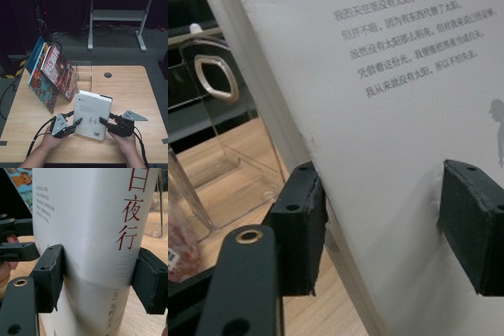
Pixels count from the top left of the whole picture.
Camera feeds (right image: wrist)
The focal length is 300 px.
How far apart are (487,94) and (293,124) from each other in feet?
0.247

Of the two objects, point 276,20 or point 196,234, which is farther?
point 196,234

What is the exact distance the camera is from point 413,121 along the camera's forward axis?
0.093m

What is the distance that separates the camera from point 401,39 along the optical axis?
3.66 inches

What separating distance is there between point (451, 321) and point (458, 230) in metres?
0.035

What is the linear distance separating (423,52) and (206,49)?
25.7cm

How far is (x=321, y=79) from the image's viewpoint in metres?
0.084

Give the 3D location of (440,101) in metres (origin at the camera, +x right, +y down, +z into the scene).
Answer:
(0.034, -0.022, 0.097)

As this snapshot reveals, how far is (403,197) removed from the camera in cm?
9.1

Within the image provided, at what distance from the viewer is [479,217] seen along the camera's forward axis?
6.9 centimetres

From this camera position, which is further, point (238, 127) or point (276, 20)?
point (238, 127)

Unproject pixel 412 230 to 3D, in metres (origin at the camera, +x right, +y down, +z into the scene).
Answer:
(0.023, 0.019, 0.092)

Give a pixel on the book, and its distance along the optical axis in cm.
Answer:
(422,105), 9.4 cm

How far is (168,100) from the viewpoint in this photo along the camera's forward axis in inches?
13.51

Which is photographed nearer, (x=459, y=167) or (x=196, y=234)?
(x=459, y=167)

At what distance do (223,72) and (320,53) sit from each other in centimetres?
23.4

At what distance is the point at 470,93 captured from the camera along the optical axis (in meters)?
0.102

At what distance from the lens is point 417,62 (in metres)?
0.095
